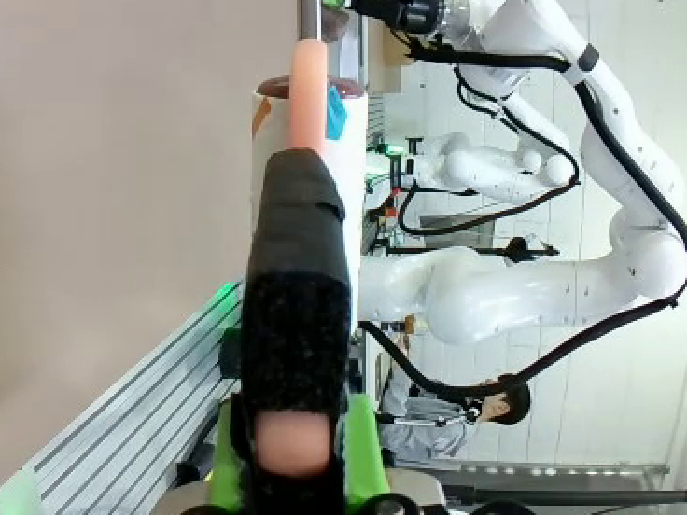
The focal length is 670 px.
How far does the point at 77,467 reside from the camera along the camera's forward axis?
57.8 cm

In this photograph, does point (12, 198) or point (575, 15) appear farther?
point (575, 15)

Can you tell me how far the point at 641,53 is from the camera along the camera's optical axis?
3975mm

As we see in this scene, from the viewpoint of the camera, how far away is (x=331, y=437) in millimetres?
114

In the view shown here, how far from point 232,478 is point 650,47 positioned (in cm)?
455.8

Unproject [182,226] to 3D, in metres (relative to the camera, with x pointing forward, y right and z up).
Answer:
(0.487, -0.119, 0.023)

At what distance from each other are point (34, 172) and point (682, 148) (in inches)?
176.37

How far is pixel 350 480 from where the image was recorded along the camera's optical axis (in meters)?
0.119

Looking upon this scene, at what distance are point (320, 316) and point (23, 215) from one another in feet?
0.790

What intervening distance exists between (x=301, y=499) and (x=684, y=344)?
4785mm

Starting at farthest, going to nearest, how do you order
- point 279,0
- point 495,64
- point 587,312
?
point 587,312 > point 495,64 > point 279,0

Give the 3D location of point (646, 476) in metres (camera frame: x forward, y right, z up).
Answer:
(4.444, 2.246, -1.586)

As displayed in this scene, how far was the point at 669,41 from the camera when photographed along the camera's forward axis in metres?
3.910

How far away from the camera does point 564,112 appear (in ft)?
13.827

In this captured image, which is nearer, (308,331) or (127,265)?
(308,331)

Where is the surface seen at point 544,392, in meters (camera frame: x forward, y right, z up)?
(4.549, 1.421, -0.943)

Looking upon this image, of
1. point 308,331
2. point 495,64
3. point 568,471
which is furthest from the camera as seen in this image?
point 568,471

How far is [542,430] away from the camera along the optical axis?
4611 mm

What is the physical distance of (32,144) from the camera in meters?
0.298

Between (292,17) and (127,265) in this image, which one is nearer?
(127,265)

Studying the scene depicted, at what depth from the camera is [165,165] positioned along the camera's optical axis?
453 mm

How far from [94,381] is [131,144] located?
147 millimetres

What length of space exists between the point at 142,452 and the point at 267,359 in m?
0.689
